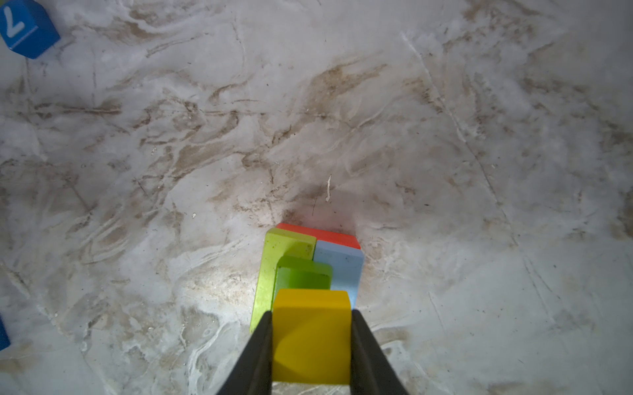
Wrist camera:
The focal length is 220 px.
Question: Please determine how far apart pixel x=184, y=305 and pixel x=437, y=214 are. (Unit: cm) Leave out the unit.
Answer: 21.4

Question: How far does pixel x=245, y=66 lie from the point of view of this shot in cm? Leave out the unit.
Answer: 17.1

Question: Report the depth value at pixel x=552, y=238. (Unit: cm) Leave out the unit.
Answer: 16.0

Question: How far away does pixel x=184, y=305 sit from the point where this was shot in cm? Leave out the unit.
Answer: 18.5

Question: Under 30 cm from the camera, pixel x=437, y=214?
Answer: Yes

